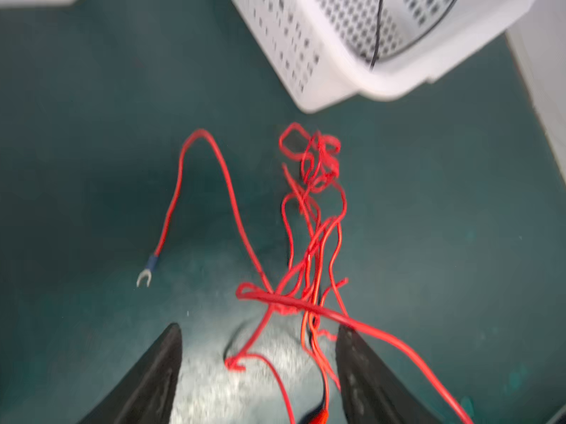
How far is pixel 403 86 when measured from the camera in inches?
5.98

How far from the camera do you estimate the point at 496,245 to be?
12.71 inches

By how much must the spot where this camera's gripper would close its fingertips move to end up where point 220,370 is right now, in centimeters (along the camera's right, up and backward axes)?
(-4.0, -7.1, -9.5)

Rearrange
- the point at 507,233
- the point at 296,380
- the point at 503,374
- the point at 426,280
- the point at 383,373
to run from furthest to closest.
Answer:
the point at 507,233, the point at 503,374, the point at 426,280, the point at 296,380, the point at 383,373

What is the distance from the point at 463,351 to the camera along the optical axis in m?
0.283

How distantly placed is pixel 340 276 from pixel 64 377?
228mm

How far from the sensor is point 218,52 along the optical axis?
8.65 inches

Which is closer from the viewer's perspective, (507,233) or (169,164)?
(169,164)

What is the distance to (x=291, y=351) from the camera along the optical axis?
0.214 meters

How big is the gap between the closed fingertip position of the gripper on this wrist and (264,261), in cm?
11.9

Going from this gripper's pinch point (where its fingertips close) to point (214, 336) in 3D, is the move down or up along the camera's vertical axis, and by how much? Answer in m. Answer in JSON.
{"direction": "down", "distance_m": 0.047}

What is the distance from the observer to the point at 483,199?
32.5 cm

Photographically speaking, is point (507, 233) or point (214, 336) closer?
point (214, 336)

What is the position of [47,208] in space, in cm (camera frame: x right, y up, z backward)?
(-17.4, 0.2, -15.7)

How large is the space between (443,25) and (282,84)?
0.200m

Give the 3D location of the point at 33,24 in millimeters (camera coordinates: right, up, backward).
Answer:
(-200, 141, -164)

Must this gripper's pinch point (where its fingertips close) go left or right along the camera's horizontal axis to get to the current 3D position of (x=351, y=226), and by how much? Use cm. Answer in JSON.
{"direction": "right", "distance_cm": 7.9}

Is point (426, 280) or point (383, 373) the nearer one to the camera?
point (383, 373)

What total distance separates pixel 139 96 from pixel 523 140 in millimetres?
491

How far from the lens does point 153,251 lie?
7.12 inches

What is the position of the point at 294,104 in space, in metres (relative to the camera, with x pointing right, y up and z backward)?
(0.010, 0.104, -0.244)

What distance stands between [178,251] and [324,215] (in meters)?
0.139

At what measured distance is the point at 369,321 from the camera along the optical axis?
246 millimetres

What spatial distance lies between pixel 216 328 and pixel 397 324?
0.592 feet

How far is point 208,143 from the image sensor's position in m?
0.206

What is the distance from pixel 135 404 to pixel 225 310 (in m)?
0.143

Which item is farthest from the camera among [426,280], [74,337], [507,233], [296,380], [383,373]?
[507,233]
